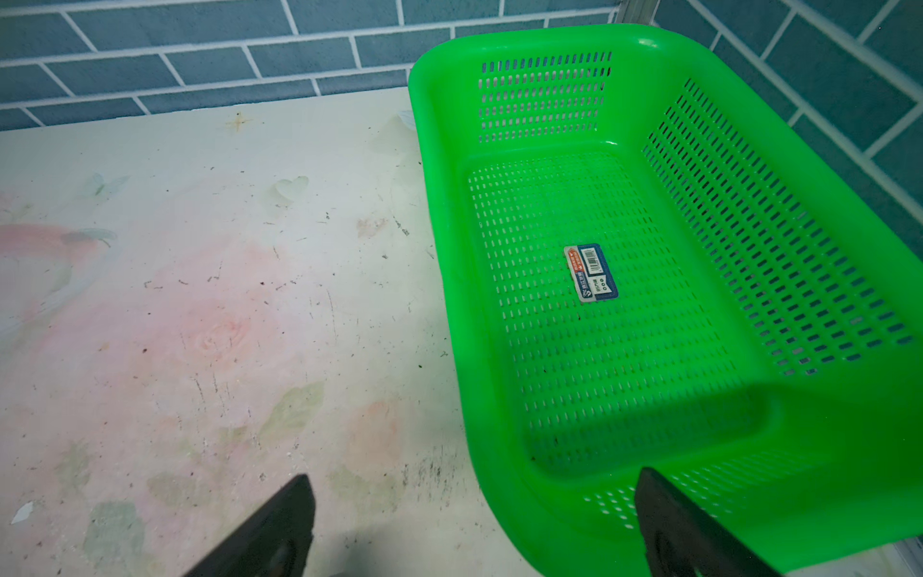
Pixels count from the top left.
[request] How far are the pincers' tips from the label @ [594, 283]?
[1] 23 centimeters
[2] 3 centimeters
[3] 12 centimeters
[4] 6 centimeters
[reply] 1
